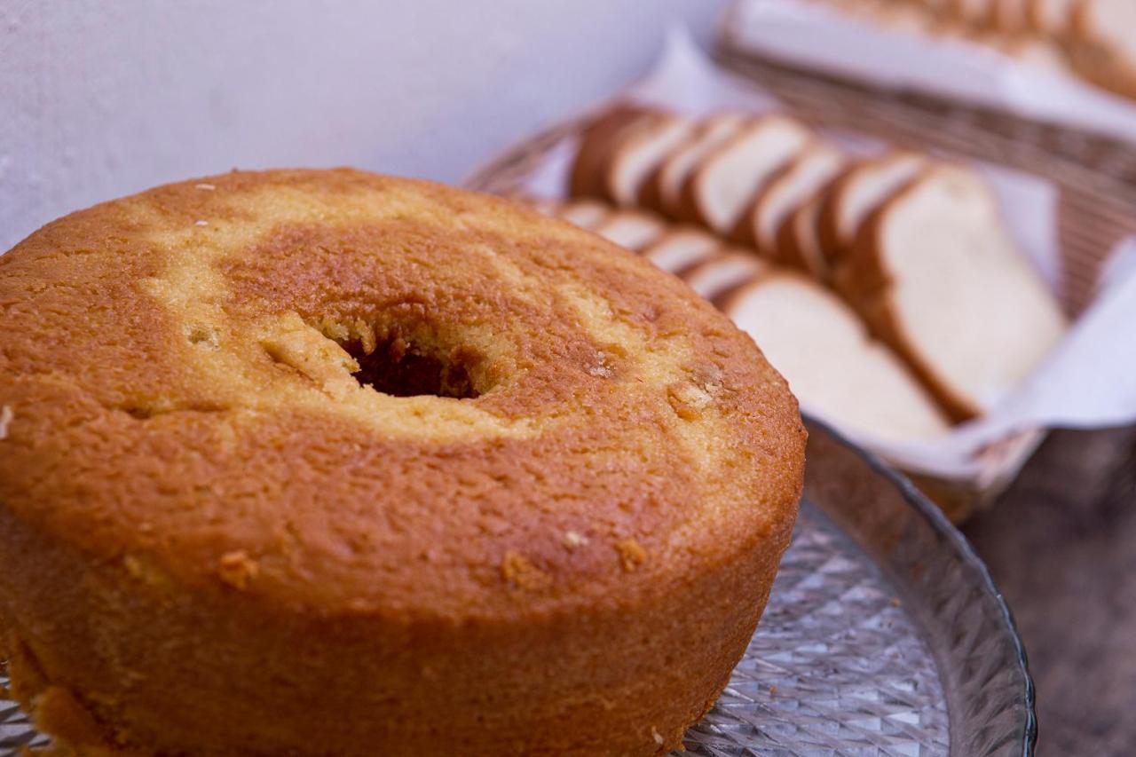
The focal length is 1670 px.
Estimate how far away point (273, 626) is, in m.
0.35
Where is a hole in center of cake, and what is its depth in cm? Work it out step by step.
Pixel: (413, 368)
Opposite edges: (336, 340), (471, 380)
Apparent size = sqrt((471 - 336)^2 + (380 - 340)^2) = 141 px
Physical size: about 3.5 cm
Depth = focal length * physical size / apparent size = 1670 * 3.5 / 141 = 41.5 cm
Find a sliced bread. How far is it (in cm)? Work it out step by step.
Pixel: (953, 290)
Opposite edges: (901, 193), (1005, 392)
Apparent size = sqrt((1005 - 901)^2 + (392 - 193)^2) = 225 px
Physical size: about 10.0 cm
Depth = focal length * physical size / apparent size = 1670 * 10.0 / 225 = 74.2 cm
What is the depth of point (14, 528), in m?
0.36
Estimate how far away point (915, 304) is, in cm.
73.1
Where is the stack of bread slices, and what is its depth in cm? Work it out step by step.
Pixel: (827, 260)
Opposite edges: (582, 137), (1037, 365)
Apparent size = sqrt((1037 - 582)^2 + (365 - 137)^2) = 509 px
Physical size: about 22.5 cm
Depth = focal length * physical size / apparent size = 1670 * 22.5 / 509 = 73.8 cm
